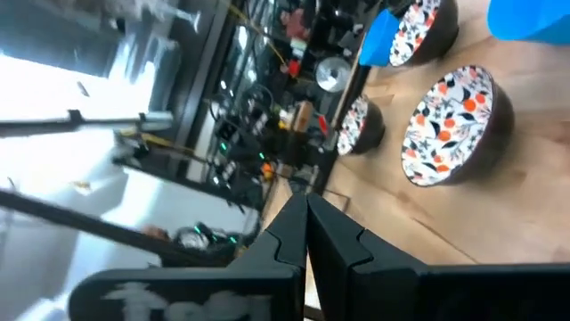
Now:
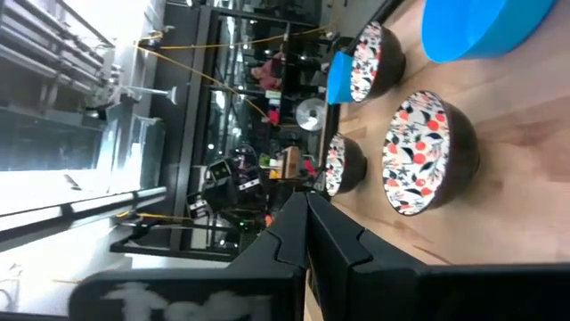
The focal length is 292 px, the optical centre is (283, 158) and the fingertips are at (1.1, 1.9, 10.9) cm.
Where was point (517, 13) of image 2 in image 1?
out of view
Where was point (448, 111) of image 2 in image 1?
[495, 91]
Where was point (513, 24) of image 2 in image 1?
out of view
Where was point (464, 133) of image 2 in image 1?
[503, 118]
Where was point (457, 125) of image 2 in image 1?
[500, 108]
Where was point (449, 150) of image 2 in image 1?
[480, 133]
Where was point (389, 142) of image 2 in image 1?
[419, 112]
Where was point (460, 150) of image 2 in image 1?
[494, 134]
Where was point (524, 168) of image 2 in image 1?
[552, 165]
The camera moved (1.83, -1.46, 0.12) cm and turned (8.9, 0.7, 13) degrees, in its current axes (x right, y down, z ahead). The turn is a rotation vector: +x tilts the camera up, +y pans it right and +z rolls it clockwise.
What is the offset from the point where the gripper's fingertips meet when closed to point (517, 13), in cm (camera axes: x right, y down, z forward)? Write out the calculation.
In image 1: out of view, so can't triangulate
Estimated depth ~ 21.2 cm
Right of the camera ~ 17.3 cm
Down from the camera ~ -10.7 cm
Offset = (right, down, depth) - fingertips = (17.3, -10.7, 21.2) - (1.1, 1.9, 10.9) = (16.2, -12.6, 10.3) cm
Is that point where the fingertips would close? no
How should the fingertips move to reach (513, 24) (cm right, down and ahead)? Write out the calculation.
In image 1: out of view, so can't triangulate
Estimated depth ~ 21.6 cm
Right of the camera ~ 17.3 cm
Down from the camera ~ -10.1 cm
Offset = (right, down, depth) - fingertips = (17.3, -10.1, 21.6) - (1.1, 1.9, 10.9) = (16.2, -12.0, 10.7) cm
Is that point where the fingertips would close? no
